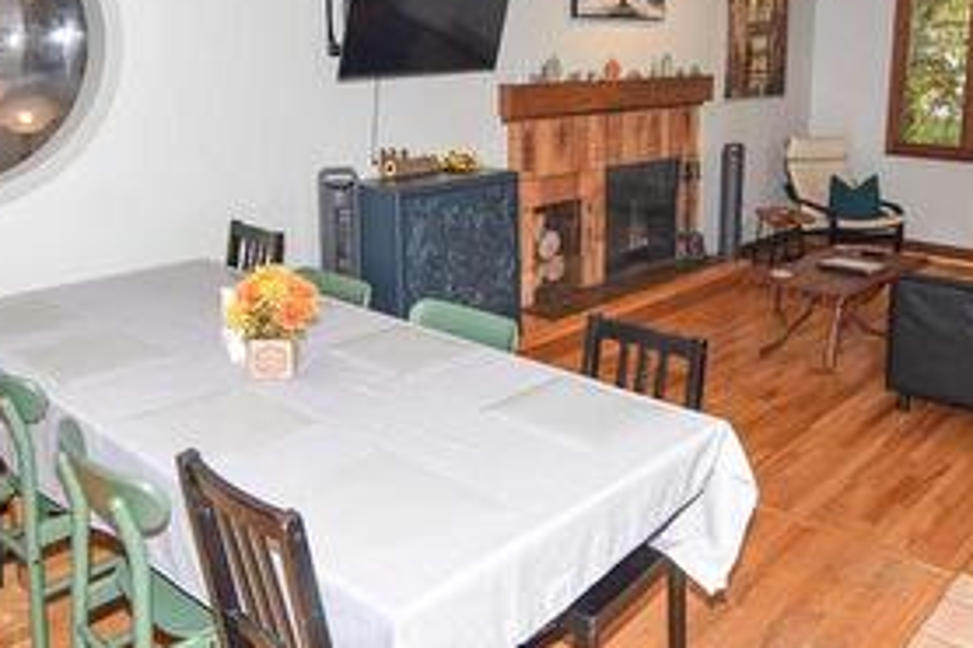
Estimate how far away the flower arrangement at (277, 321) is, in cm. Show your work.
Edges: (271, 264), (271, 380)
Physical size: about 29.5 cm
Size in pixels = 380 - 264 = 116 px
Focal length: about 960 px
Distance from the camera = focal length * physical size / size in pixels = 960 * 29.5 / 116 = 244.1 cm
